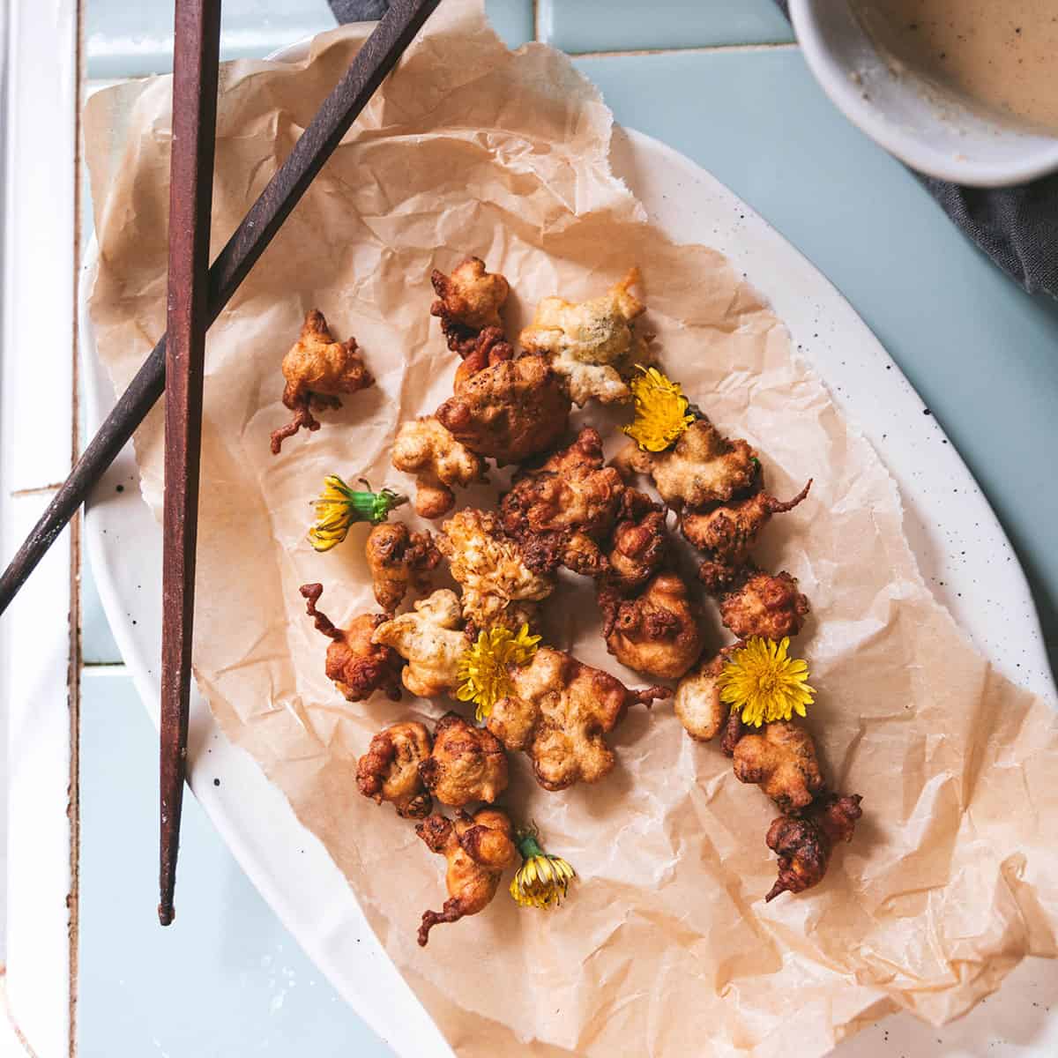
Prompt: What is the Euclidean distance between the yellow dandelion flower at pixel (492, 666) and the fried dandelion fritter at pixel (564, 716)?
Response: 2.4 cm

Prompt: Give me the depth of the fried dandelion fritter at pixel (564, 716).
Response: 46.1 cm

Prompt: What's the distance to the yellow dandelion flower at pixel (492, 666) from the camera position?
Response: 46.3 cm

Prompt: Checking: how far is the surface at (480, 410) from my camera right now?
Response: 45.4 cm

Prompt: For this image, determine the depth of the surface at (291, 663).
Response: 47.9 cm

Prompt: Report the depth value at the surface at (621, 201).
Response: 45.8 cm

